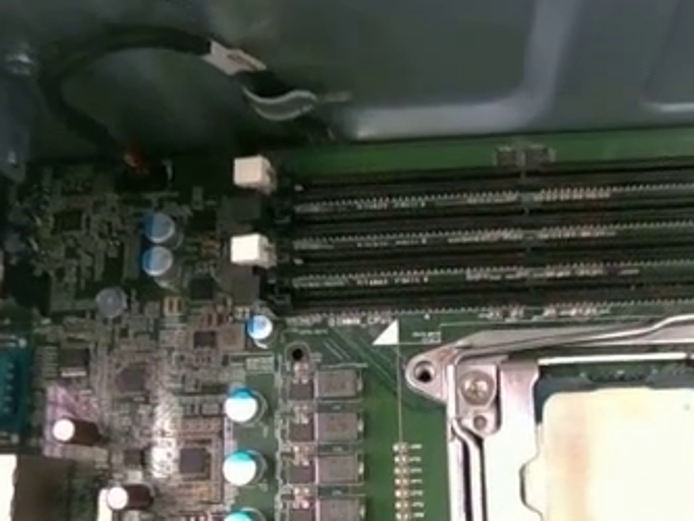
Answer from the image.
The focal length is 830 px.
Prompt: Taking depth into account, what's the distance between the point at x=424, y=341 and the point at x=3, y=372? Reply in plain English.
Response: Approximately 4.2 inches.

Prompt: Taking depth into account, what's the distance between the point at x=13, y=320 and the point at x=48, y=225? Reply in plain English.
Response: Approximately 1.1 inches.

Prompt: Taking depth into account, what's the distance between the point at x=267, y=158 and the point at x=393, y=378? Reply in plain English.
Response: Approximately 2.5 inches.

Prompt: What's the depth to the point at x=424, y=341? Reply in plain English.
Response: Its depth is about 8.1 inches.

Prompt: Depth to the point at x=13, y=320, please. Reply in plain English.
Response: Depth: 8.6 inches.

